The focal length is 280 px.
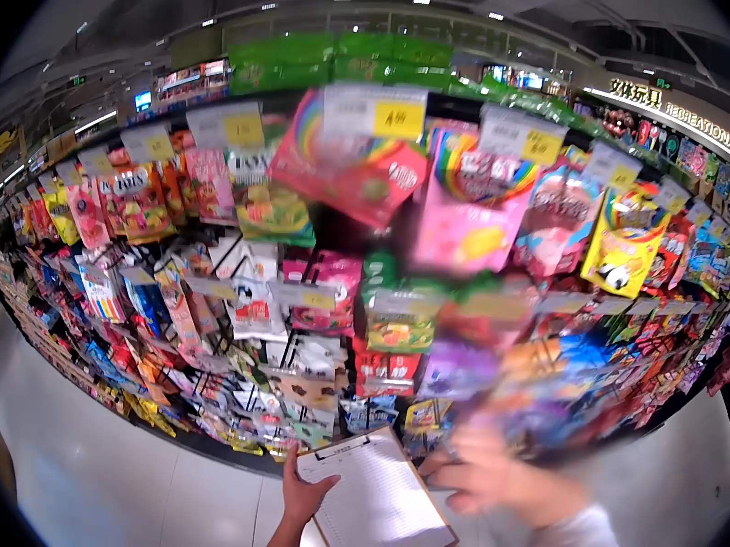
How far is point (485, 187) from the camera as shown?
281 millimetres

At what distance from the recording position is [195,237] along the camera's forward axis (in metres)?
0.473

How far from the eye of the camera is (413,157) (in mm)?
285

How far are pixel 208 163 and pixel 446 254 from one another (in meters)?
0.353

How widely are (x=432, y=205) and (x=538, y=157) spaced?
0.418 ft

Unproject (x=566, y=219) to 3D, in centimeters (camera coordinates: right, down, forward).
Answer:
(26.3, -7.1, 29.4)

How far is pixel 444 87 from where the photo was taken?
520 millimetres

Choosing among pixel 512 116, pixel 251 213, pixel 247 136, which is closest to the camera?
pixel 512 116

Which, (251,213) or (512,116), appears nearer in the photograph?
(512,116)

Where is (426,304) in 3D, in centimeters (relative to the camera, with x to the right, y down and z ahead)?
(8.8, 4.5, 39.8)

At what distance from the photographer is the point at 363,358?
571 mm

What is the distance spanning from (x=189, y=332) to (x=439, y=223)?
1.538 feet

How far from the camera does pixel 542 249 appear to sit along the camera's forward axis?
32.4 centimetres

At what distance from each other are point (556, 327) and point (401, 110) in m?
0.522

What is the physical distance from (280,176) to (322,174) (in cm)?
5.0

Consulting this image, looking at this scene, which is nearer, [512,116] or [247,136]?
[512,116]

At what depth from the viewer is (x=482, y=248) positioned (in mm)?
311

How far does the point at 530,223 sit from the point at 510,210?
0.206 feet

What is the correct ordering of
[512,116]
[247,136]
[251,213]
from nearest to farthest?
[512,116] < [247,136] < [251,213]

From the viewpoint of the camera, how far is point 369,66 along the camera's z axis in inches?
20.25

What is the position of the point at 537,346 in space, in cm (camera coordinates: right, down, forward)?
(32.8, 14.1, 45.1)

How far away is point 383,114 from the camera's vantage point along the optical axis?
19.0 cm
